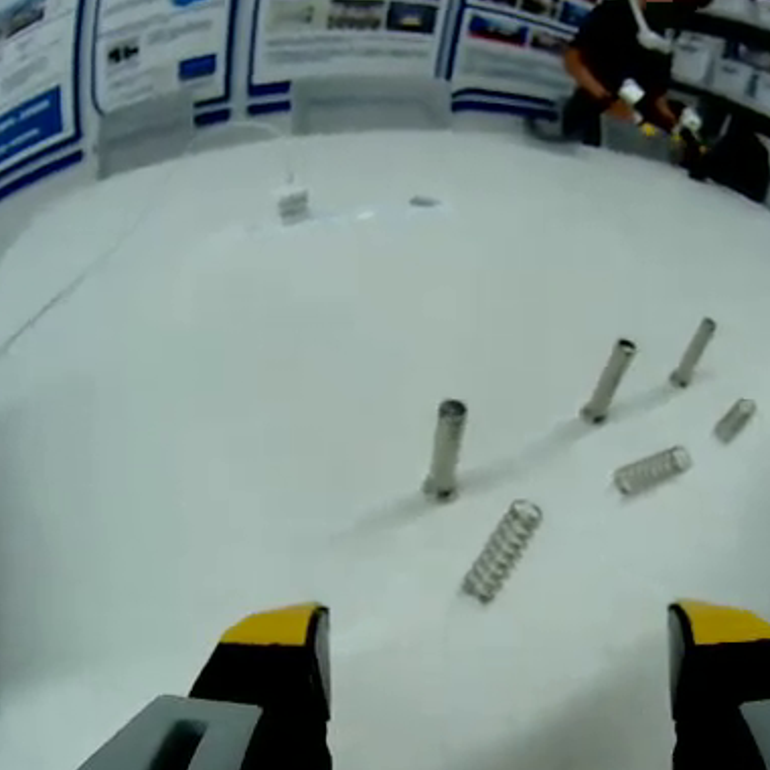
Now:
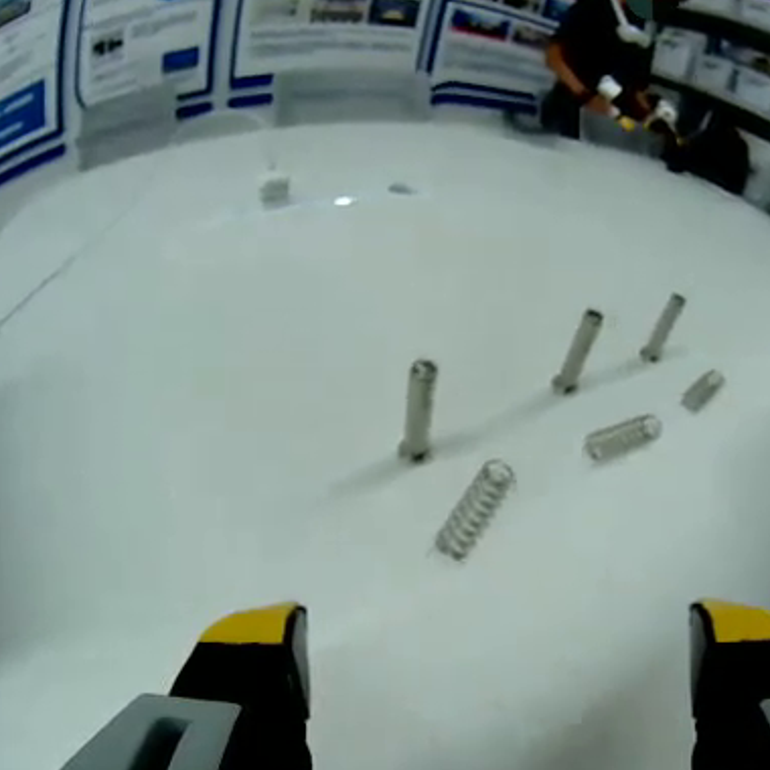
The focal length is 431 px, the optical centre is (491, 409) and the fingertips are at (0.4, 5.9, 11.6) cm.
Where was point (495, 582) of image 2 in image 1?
[521, 624]
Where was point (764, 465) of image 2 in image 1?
out of view
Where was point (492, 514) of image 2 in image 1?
[519, 555]
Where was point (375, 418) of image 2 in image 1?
[399, 452]
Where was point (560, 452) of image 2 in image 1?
[588, 487]
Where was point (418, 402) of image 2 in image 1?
[446, 441]
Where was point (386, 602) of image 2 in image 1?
[411, 645]
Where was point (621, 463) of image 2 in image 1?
[650, 496]
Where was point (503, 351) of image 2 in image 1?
[530, 379]
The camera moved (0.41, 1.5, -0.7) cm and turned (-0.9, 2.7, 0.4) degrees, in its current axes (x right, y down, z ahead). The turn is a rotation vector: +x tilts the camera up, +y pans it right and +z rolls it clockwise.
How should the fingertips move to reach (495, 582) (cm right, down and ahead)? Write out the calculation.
In image 1: (521, 624)
Lens distortion: too large to triangulate
Depth: about 17.9 cm
Right of the camera: about 0.2 cm
Down from the camera: about 7.6 cm
From the fingertips = (right, down, depth) - fingertips = (0.2, 7.6, 17.9) - (0.4, 5.9, 11.6) = (-0.2, 1.7, 6.3) cm
Between the fingers? no
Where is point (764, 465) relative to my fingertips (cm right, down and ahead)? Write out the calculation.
In image 1: out of view, so can't triangulate
Depth: about 27.3 cm
Right of the camera: about 20.5 cm
Down from the camera: about 4.2 cm
From the fingertips = (right, down, depth) - fingertips = (20.5, 4.2, 27.3) - (0.4, 5.9, 11.6) = (20.1, -1.7, 15.7) cm
Between the fingers? no
